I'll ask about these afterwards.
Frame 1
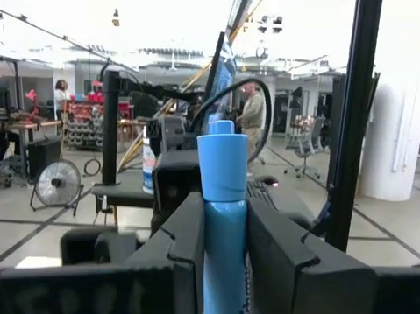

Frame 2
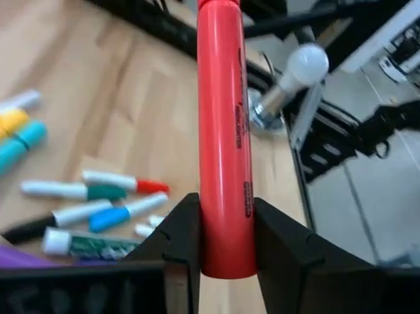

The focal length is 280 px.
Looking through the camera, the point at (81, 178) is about 0.27 metres away.
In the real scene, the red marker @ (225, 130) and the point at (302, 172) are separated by 0.43 metres, point to point.
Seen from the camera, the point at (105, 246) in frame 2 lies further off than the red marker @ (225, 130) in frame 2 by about 0.14 metres.
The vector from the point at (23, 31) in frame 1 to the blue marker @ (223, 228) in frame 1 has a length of 6.10 metres.
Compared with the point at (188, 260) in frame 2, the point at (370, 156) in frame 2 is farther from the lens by 0.62 metres.
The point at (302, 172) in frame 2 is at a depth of 0.49 metres.
